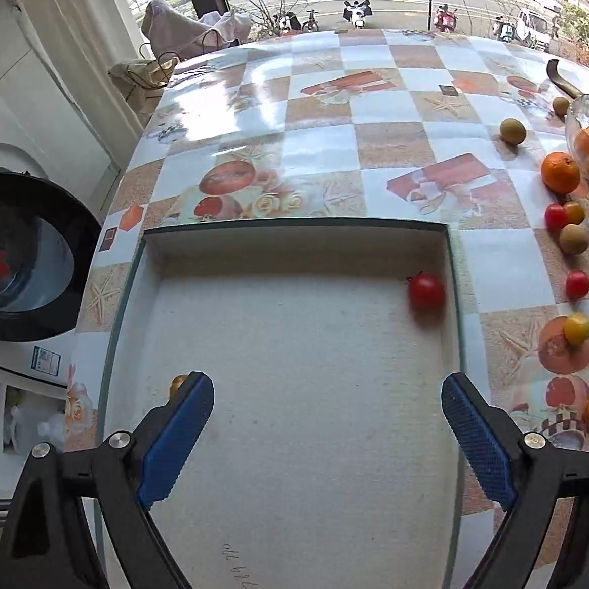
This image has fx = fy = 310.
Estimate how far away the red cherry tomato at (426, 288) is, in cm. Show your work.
Physical size ≈ 2.2 cm
Edge pixels: (426, 273), (426, 310)
Size in the image = 310 − 273 = 37 px
Distance from the camera = focal length × physical size / size in the image = 310 × 2.2 / 37 = 18.4 cm
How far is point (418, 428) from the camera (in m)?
0.159
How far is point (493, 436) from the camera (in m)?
0.070
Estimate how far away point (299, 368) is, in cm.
18.0
